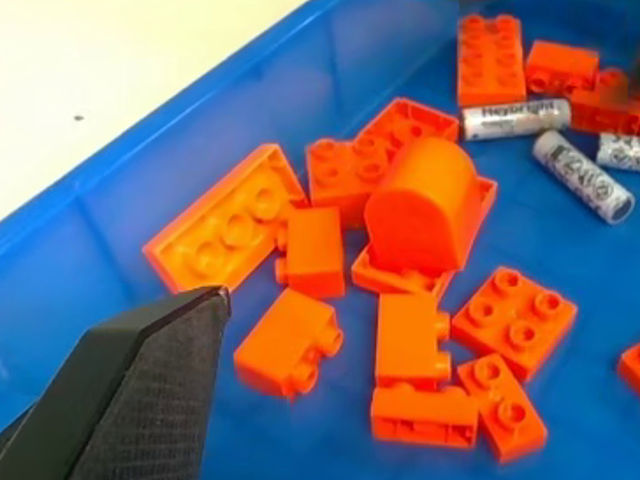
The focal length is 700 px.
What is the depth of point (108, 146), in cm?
20.4
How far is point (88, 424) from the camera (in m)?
0.063
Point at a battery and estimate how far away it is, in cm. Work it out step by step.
Position in the image: (552, 150)
Opposite edges: (536, 139), (628, 216)
Span in the image = √((628 - 536)² + (216 - 139)²) = 120 px
Actual span ≈ 4.8 cm
Distance = focal length · actual span / span in the image = 700 · 4.8 / 120 = 28.0 cm
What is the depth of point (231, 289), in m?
0.235
